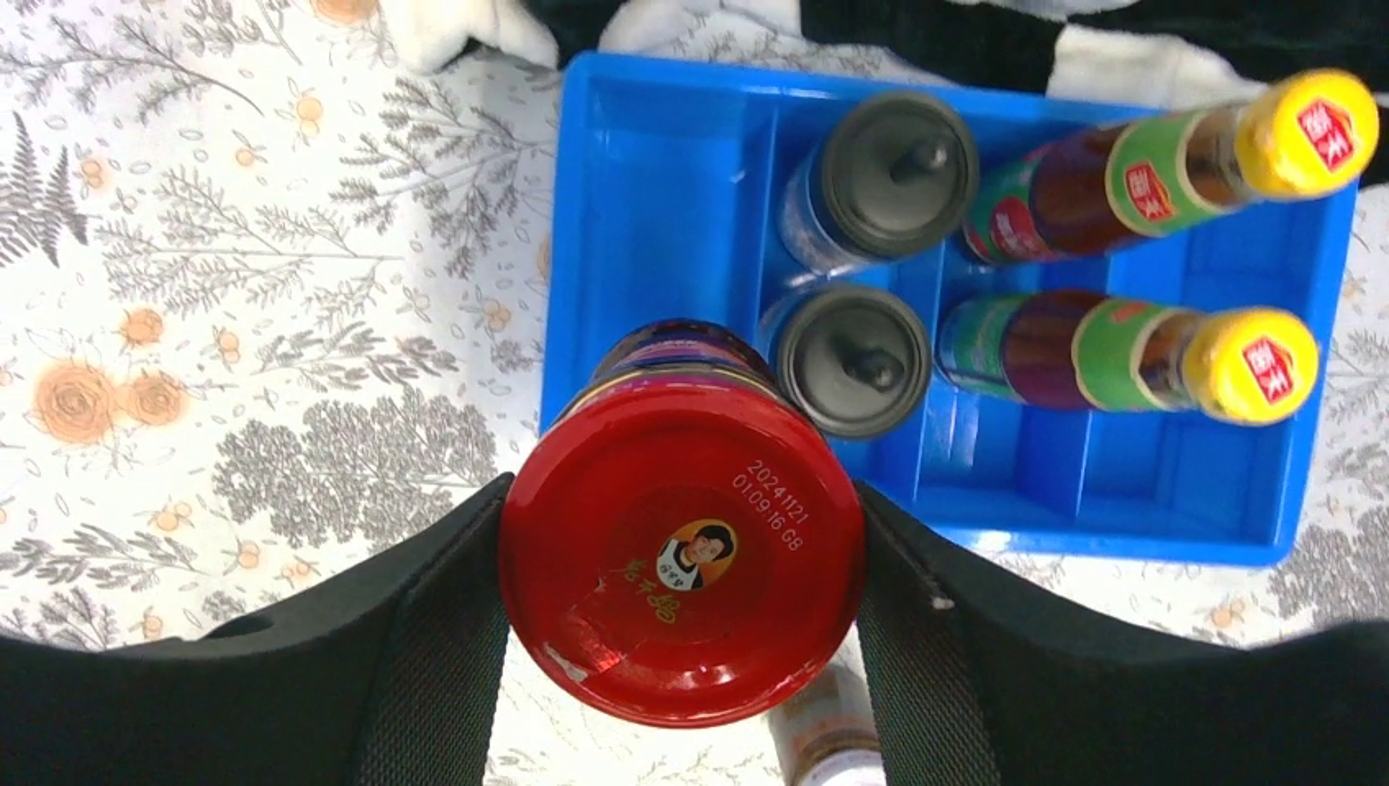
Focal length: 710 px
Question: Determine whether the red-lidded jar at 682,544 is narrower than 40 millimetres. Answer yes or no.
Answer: No

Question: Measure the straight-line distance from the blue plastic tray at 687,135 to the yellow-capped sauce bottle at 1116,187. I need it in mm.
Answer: ~203 millimetres

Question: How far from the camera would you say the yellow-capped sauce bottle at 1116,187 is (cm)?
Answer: ~24.9 centimetres

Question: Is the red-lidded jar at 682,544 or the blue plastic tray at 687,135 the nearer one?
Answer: The red-lidded jar

